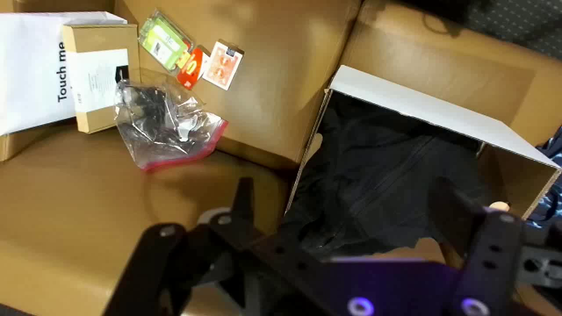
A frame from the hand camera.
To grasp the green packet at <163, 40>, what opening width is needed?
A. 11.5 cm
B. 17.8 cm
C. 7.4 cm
A
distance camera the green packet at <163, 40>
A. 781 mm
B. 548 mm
A
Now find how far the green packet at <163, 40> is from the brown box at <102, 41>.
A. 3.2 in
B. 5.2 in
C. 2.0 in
B
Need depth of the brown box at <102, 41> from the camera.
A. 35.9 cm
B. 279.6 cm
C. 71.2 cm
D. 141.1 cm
C
